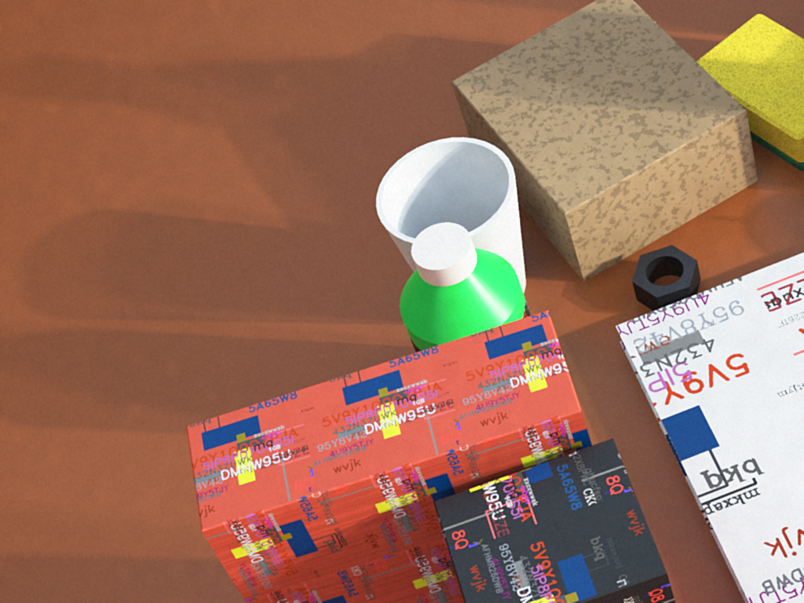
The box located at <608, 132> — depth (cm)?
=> around 103.3 cm
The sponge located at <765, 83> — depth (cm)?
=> around 106.8 cm
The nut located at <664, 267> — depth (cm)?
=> around 103.1 cm
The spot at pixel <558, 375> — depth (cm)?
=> around 74.7 cm
